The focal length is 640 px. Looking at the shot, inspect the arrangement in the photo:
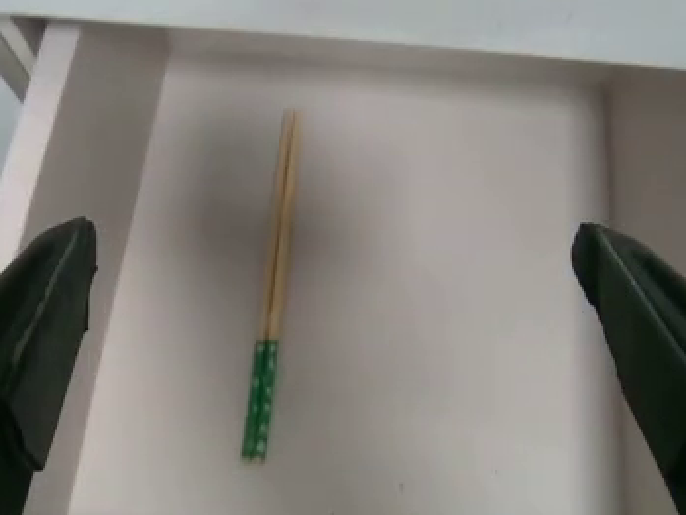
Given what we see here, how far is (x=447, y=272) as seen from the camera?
0.448 m

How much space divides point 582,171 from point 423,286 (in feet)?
0.502

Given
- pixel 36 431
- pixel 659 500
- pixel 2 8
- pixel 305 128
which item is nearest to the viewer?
pixel 36 431

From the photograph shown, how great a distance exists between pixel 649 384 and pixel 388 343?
32.7 cm

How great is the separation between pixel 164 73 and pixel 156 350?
206mm

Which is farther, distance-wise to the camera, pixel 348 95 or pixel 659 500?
pixel 348 95

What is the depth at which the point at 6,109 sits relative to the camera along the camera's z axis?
36.8 centimetres

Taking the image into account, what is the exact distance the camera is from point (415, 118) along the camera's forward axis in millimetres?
491

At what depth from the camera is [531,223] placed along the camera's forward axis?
0.468 metres

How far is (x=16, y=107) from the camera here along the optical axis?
0.365m

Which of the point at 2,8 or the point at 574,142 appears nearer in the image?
the point at 2,8

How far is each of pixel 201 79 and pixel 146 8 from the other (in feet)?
0.652

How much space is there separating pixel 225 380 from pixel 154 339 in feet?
0.174

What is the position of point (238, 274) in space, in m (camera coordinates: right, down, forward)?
(-0.071, 0.011, 0.430)

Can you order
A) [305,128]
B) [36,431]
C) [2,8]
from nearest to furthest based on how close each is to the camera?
[36,431] < [2,8] < [305,128]

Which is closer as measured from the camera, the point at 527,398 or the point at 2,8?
the point at 2,8

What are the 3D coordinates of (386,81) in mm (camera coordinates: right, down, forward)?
(32, -136, 501)

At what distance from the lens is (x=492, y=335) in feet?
1.427

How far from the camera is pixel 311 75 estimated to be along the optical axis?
497 millimetres

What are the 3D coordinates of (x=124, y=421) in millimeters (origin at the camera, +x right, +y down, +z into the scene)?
(-134, 101, 386)

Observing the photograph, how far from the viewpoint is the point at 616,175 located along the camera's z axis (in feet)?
1.547

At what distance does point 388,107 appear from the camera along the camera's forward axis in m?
0.493

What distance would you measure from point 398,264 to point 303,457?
0.469 ft
